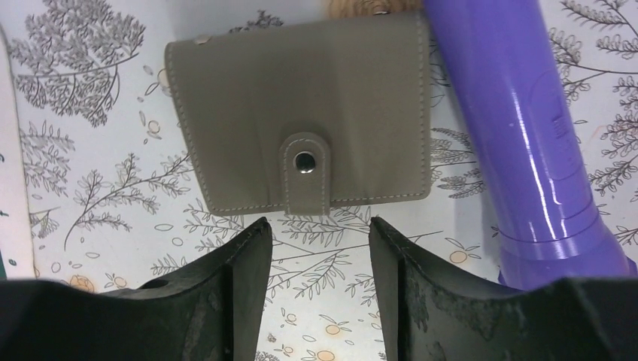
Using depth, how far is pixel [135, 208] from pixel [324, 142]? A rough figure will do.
That's roughly 12 cm.
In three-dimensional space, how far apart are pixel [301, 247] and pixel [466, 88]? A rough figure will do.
About 11 cm apart.
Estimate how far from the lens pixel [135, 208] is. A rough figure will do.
I'd estimate 18 cm.
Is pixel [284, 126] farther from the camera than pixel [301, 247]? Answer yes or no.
No
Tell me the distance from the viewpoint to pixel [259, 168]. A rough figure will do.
15 cm.
